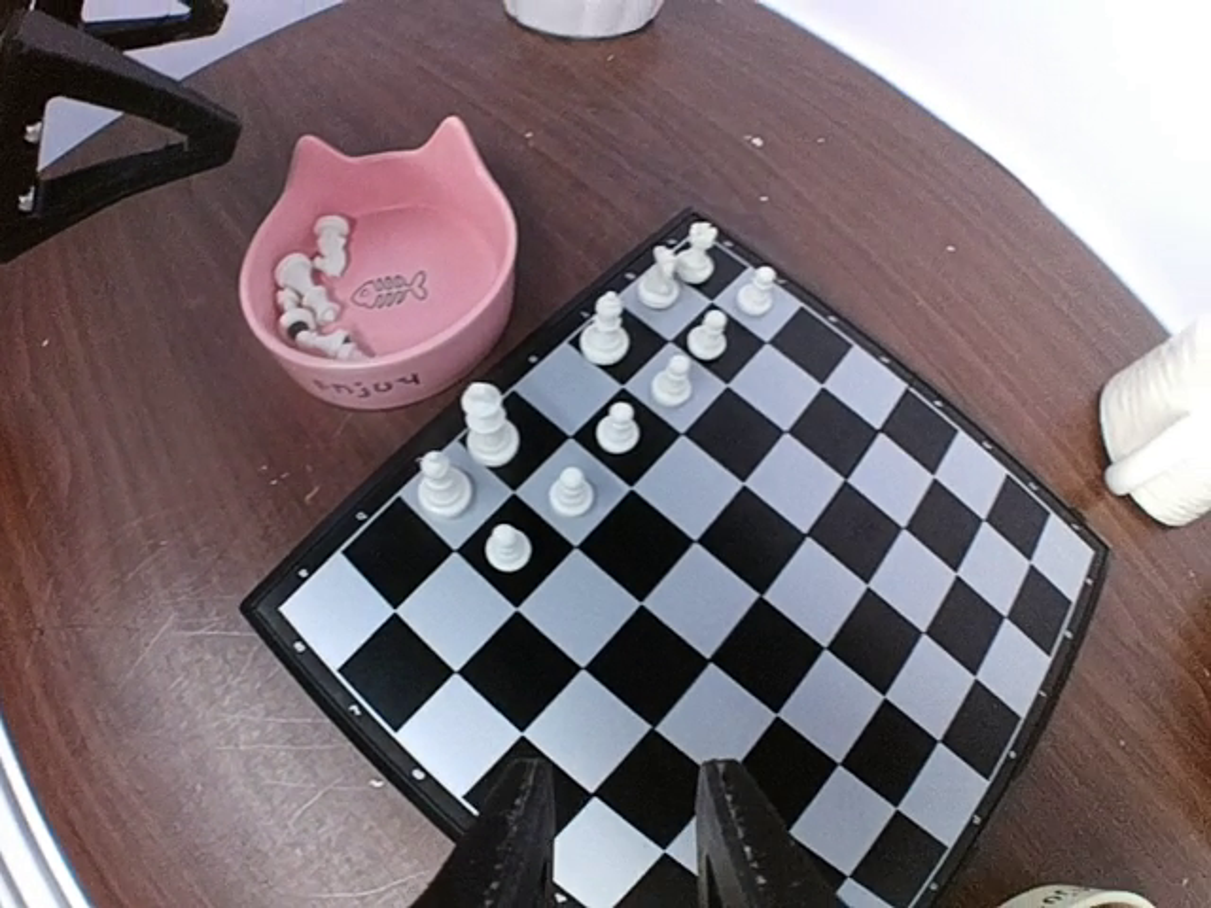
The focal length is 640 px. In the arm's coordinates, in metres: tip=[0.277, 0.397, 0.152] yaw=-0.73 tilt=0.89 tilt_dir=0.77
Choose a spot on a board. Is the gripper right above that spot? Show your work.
Board: at (818, 587)
Where the gripper would land: (595, 772)
Offset right in the picture ≈ 0.086 m
Offset up in the picture ≈ 0.066 m
Picture right, in the arm's axes = (cos(yaw), sin(yaw)) = (cos(-0.73), sin(-0.73)) = (0.745, -0.667)
Picture up, in the arm's axes = (-sin(yaw), cos(yaw)) = (0.667, 0.745)
Move = offset right × picture right + offset up × picture up = 0.086 × (0.745, -0.667) + 0.066 × (0.667, 0.745) = (0.108, -0.008) m
New position = tip + move = (0.277, 0.397) + (0.108, -0.008) = (0.385, 0.389) m
Distance to move = √(0.108² + (-0.008)²) = 0.108 m
Lined up (within 0.02 m)? 0.108 ≥ 0.02, so no
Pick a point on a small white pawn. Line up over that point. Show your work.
Small white pawn: at (708, 341)
Where the gripper would land: (595, 772)
Offset right in the picture ≈ 0.047 m
Offset up in the picture ≈ 0.169 m
Picture right, in the arm's axes = (cos(yaw), sin(yaw)) = (cos(-0.73), sin(-0.73)) = (0.745, -0.667)
Picture up, in the arm's axes = (-sin(yaw), cos(yaw)) = (0.667, 0.745)
Move = offset right × picture right + offset up × picture up = 0.047 × (0.745, -0.667) + 0.169 × (0.667, 0.745) = (0.148, 0.095) m
New position = tip + move = (0.277, 0.397) + (0.148, 0.095) = (0.425, 0.492) m
Distance to move = √(0.148² + 0.095²) = 0.176 m
Already lined up (within 0.02 m)? 0.176 ≥ 0.02, so no
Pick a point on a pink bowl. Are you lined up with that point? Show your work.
Pink bowl: at (422, 292)
Where the gripper would land: (595, 772)
Offset right in the picture ≈ -0.081 m
Offset up in the picture ≈ 0.203 m
Picture right, in the arm's axes = (cos(yaw), sin(yaw)) = (cos(-0.73), sin(-0.73)) = (0.745, -0.667)
Picture up, in the arm's axes = (-sin(yaw), cos(yaw)) = (0.667, 0.745)
Move = offset right × picture right + offset up × picture up = -0.081 × (0.745, -0.667) + 0.203 × (0.667, 0.745) = (0.075, 0.205) m
New position = tip + move = (0.277, 0.397) + (0.075, 0.205) = (0.352, 0.602) m
Distance to move = √(0.075² + 0.205²) = 0.218 m
Lined up (within 0.02 m)? 0.218 ≥ 0.02, so no
